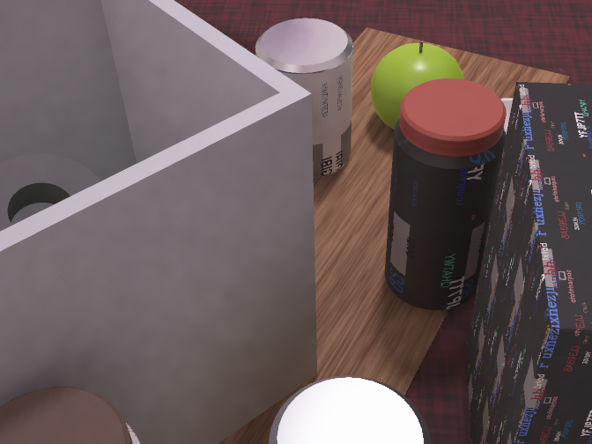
The Euclidean distance from the jar seen at (442, 190) to the spot at pixel (264, 330) measures 5.2 in.
In camera coordinates, the jar seen at (442, 190) has a depth of 18.7 in.
Seen from the camera, of the spot at pixel (231, 304) and the spot at pixel (554, 331) the further one is the spot at pixel (231, 304).
Along the viewing axis, the spot at pixel (471, 165) lies beyond the spot at pixel (501, 314) by 2.6 in.
Judging by eye, the spot at pixel (485, 101) is 18.7 in from the camera.
